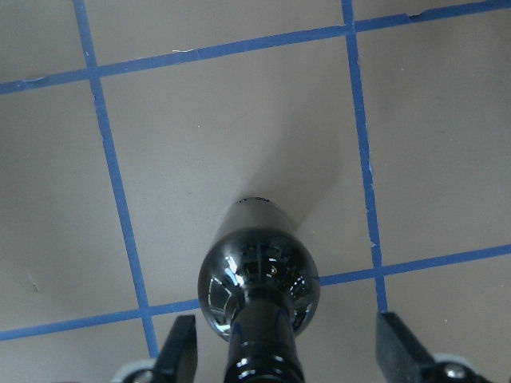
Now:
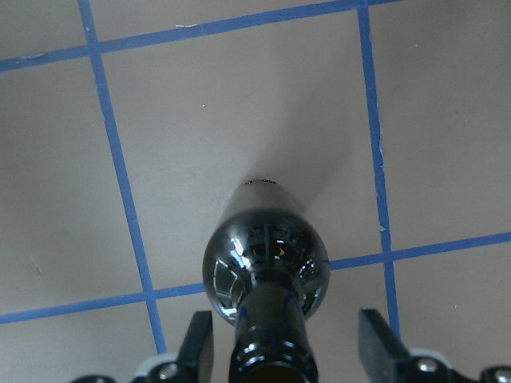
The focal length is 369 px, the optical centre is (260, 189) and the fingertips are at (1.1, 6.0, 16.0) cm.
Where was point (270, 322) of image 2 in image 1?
[262, 338]
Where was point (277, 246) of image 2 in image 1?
[269, 264]
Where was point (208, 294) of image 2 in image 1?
[203, 310]
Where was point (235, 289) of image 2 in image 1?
[229, 306]
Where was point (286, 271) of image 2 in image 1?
[277, 288]
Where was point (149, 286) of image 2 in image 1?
[145, 303]
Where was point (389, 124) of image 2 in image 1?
[377, 144]
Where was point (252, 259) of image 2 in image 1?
[245, 277]
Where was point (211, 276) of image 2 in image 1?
[206, 293]
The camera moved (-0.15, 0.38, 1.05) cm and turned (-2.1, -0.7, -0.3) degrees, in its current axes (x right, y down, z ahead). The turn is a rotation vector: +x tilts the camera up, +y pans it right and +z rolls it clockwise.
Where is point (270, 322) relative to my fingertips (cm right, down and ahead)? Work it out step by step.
In image 1: (262, 338)
Lens distortion: small
With the camera's turn undone = (262, 338) rotated by (2.1, 0.7, 0.3) degrees = (266, 323)
Disparity in x = 266 - 270 = -4 px, too small to triangulate
Estimated depth ≈ 14.2 cm
Right of the camera = (x - centre x) · depth / focal length = (270 - 260) · 14.2 / 369 = 0.4 cm
Down from the camera = (y - centre y) · depth / focal length = (322 - 189) · 14.2 / 369 = 5.1 cm
From the fingertips = (right, down, depth) - fingertips = (0.4, 5.1, 14.2) - (1.1, 6.0, 16.0) = (-0.7, -0.9, -1.8) cm
Is that point where the fingertips would close? maybe
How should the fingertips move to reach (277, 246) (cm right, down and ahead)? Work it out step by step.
In image 1: (269, 264)
Lens distortion: small
With the camera's turn undone = (269, 264) rotated by (2.1, 0.7, 0.3) degrees = (273, 250)
Disparity in x = 273 - 277 = -4 px, too small to triangulate
Estimated depth ≈ 19.2 cm
Right of the camera = (x - centre x) · depth / focal length = (277 - 260) · 19.2 / 369 = 0.9 cm
Down from the camera = (y - centre y) · depth / focal length = (246 - 189) · 19.2 / 369 = 3.0 cm
From the fingertips = (right, down, depth) - fingertips = (0.9, 3.0, 19.2) - (1.1, 6.0, 16.0) = (-0.2, -3.0, 3.2) cm
Is that point where the fingertips would close? no
